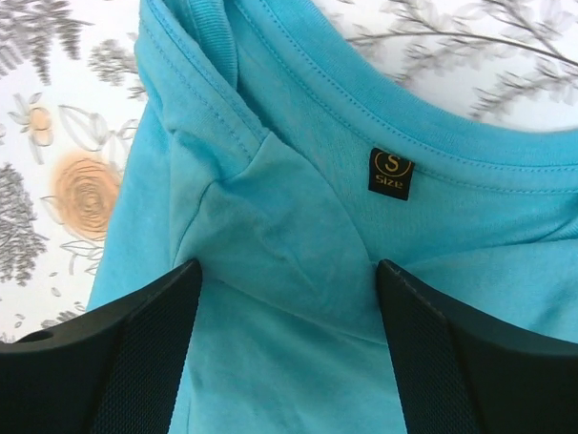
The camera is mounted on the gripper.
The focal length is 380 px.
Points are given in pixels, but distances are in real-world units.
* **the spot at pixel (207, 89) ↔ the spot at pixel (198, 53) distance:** 1.3 centimetres
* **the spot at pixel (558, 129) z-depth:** 12.9 centimetres
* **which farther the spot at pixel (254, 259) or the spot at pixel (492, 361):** the spot at pixel (254, 259)
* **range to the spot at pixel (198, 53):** 13.6 centimetres
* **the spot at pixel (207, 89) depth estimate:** 13.8 centimetres
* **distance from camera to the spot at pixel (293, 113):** 14.2 centimetres
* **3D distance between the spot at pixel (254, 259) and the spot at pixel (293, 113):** 5.8 centimetres
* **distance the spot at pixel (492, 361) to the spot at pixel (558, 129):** 10.4 centimetres
